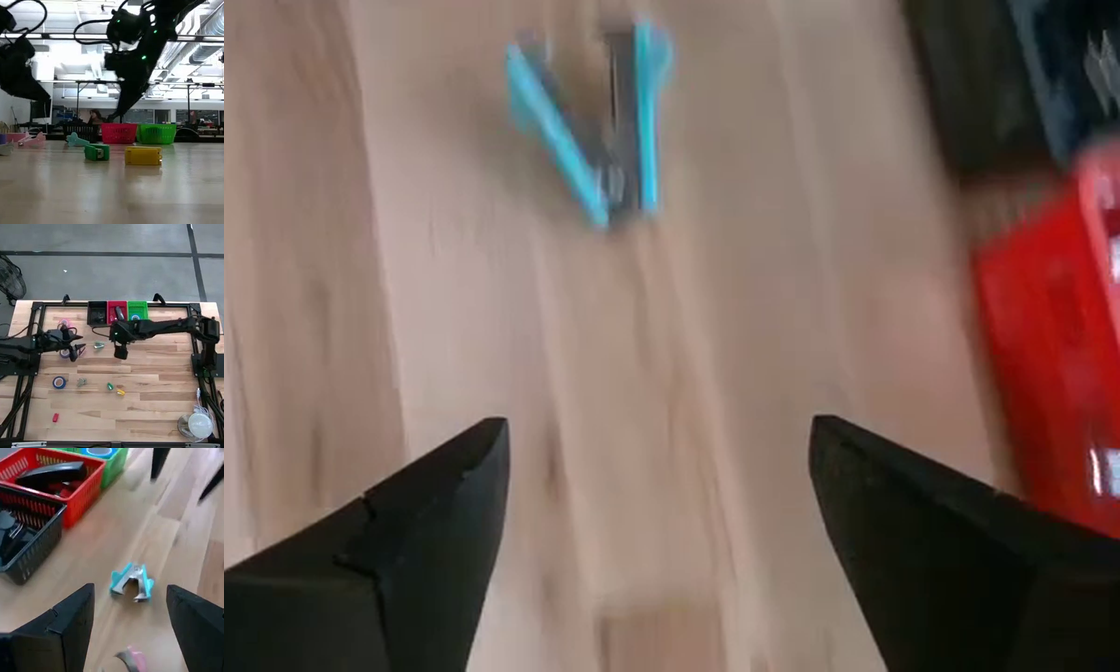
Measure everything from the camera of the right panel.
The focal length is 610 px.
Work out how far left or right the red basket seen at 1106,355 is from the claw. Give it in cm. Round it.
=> Laterally, the red basket seen at 1106,355 lies away from the gripper tips by 11 centimeters to the right.
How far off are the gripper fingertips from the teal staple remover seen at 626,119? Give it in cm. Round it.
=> The teal staple remover seen at 626,119 is located 11 centimeters from the end effector's fingertips.
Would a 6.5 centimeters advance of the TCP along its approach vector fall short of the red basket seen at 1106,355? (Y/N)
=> N.
